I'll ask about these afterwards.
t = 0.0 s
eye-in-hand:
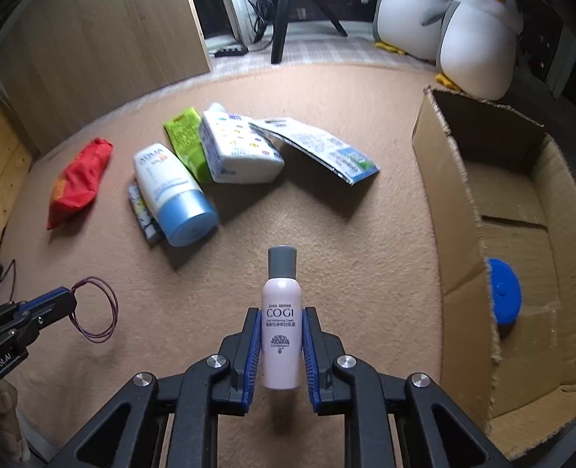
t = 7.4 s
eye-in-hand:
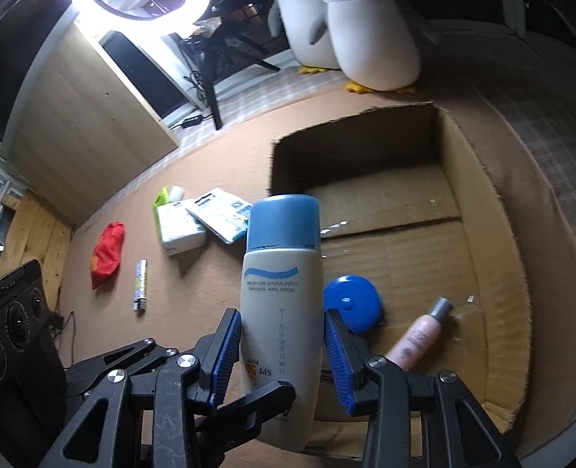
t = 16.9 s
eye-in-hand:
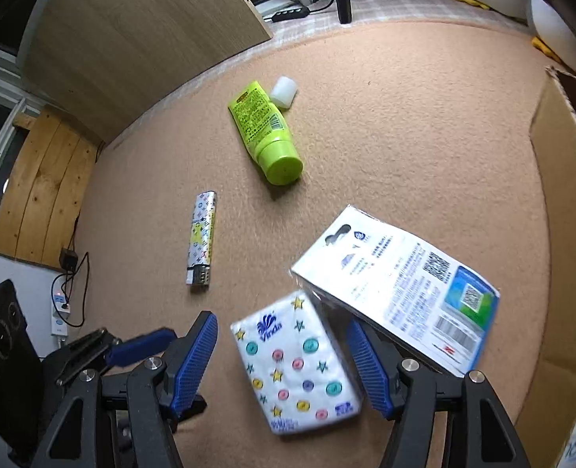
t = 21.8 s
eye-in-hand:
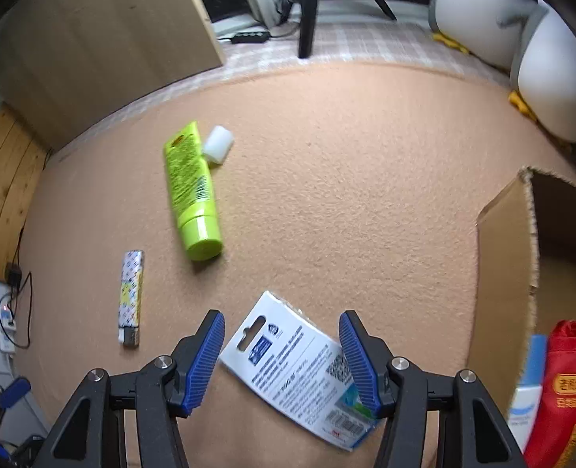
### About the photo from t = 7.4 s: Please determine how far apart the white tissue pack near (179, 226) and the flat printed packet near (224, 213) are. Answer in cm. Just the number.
6.1

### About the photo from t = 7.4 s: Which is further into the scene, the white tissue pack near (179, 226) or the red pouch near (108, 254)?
red pouch

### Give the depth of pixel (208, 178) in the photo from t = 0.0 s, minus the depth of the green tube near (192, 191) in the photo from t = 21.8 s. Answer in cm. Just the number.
2.7

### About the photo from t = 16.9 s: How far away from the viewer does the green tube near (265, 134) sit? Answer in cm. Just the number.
17.4

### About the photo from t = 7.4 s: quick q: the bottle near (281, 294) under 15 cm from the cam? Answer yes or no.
Yes

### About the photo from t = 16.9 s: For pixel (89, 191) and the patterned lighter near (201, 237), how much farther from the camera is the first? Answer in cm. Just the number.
29.9

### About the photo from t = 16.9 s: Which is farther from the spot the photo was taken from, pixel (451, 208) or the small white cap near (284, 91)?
small white cap near (284, 91)

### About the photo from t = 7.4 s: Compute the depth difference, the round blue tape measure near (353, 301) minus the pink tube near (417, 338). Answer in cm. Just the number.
3.6

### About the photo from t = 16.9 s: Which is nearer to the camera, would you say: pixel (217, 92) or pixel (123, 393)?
pixel (123, 393)

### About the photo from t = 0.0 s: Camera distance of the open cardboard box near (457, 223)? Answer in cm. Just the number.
12.1

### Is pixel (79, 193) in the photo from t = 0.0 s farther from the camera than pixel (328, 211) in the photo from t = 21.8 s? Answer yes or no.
Yes

